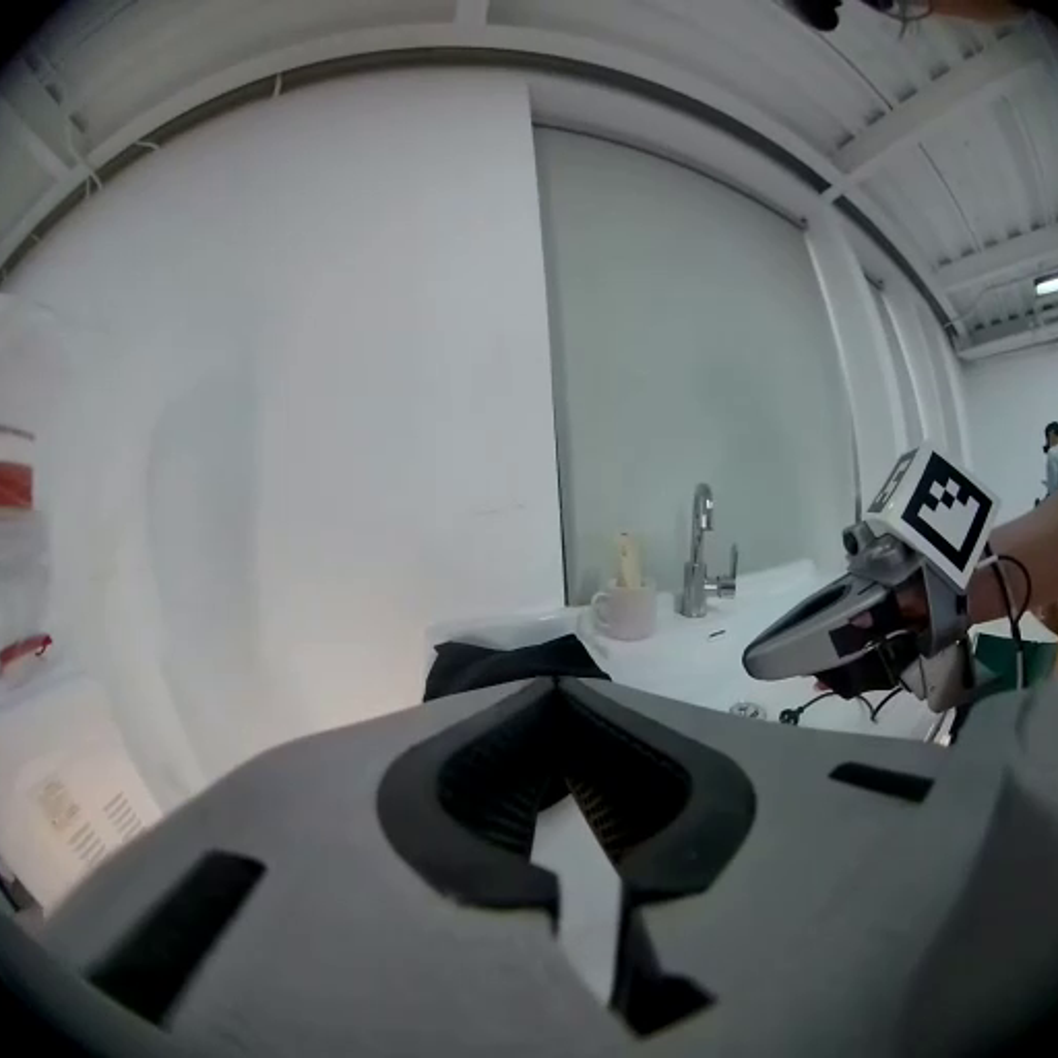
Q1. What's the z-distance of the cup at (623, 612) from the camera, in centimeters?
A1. 50.3 centimeters

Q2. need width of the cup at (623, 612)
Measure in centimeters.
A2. 10.9 centimeters

